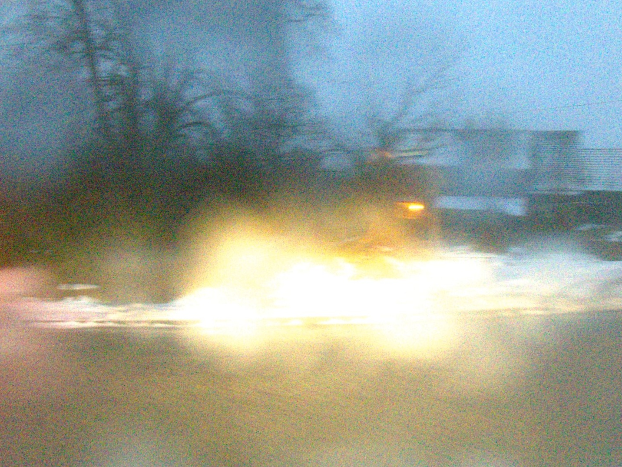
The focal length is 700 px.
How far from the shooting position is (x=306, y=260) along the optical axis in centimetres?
1619

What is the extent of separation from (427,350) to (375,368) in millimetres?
1189

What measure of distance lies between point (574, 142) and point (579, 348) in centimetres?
5270

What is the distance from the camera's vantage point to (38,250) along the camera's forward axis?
18.3 metres

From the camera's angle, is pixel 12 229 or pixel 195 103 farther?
pixel 195 103

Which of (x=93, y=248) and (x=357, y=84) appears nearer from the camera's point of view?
(x=93, y=248)

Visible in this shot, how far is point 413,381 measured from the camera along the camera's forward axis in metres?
6.93

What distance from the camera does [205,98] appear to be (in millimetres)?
27554

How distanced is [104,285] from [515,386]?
1320cm

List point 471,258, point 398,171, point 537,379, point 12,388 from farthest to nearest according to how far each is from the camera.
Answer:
point 471,258 → point 398,171 → point 12,388 → point 537,379

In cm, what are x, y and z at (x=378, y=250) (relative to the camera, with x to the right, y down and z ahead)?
(159, 38, 1662)

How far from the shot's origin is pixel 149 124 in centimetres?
2902

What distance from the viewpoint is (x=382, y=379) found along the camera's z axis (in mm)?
7095

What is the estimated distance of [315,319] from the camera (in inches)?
479

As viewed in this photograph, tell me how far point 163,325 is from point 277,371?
17.5 feet

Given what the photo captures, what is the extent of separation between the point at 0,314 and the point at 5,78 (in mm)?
11387

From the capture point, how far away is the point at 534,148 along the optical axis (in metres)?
57.4

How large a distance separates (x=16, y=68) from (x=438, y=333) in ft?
65.8

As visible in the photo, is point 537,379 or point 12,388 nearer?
point 537,379

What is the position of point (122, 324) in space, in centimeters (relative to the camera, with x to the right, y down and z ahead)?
(-355, 162, 1319)

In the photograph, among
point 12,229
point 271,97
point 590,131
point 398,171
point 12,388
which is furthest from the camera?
point 590,131

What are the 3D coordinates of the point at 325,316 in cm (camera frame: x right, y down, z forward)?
(24, 136, 1211)

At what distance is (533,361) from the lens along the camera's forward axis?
304 inches
